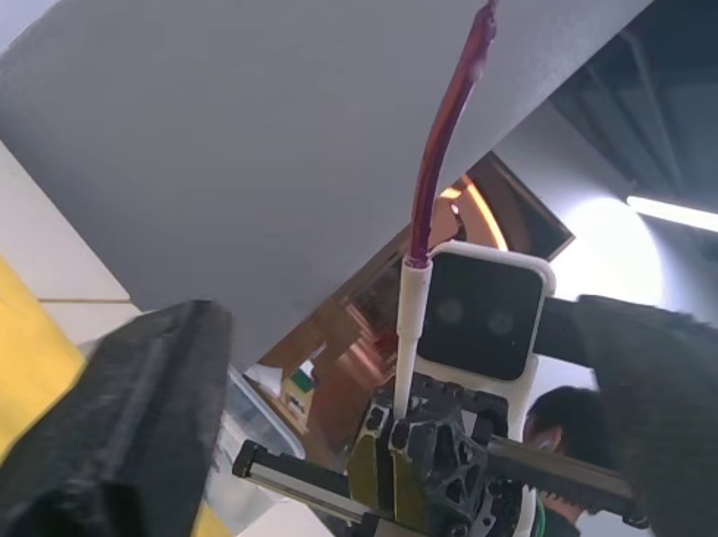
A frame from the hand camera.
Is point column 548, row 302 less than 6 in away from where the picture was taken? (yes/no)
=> No.
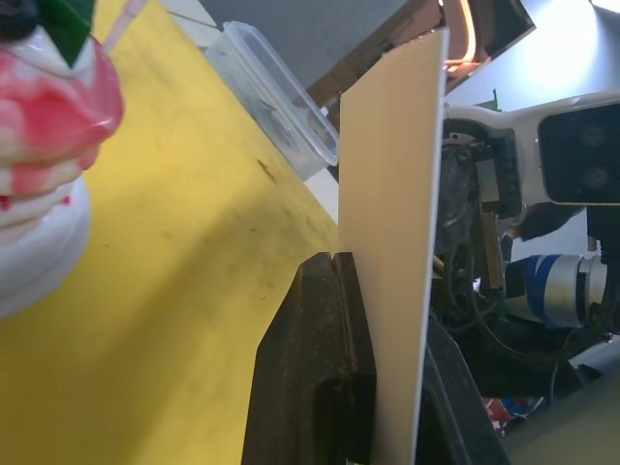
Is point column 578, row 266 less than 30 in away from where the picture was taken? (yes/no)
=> Yes.
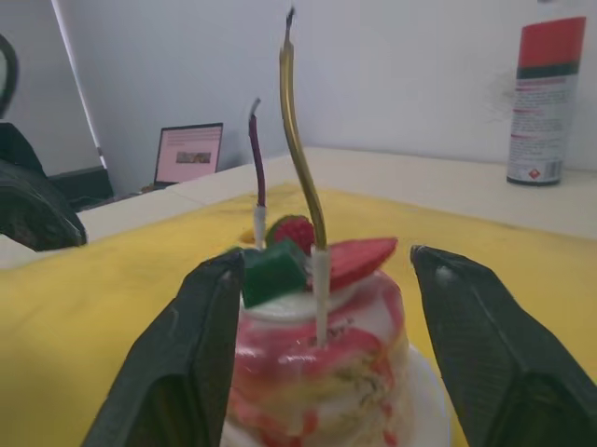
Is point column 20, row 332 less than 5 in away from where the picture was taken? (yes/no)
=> No.
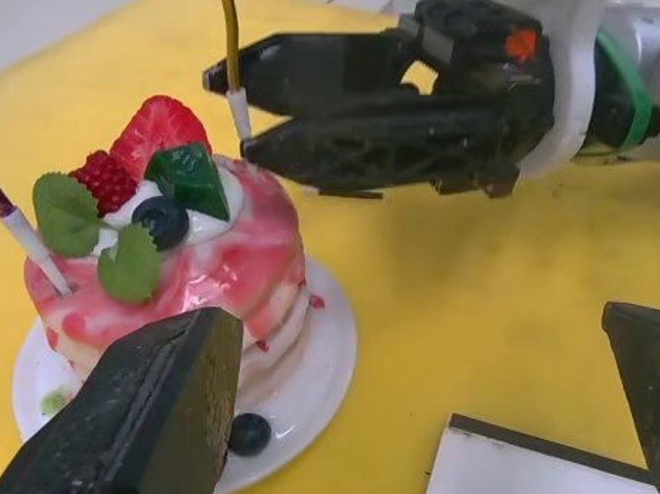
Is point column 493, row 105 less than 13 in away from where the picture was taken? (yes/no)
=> Yes.
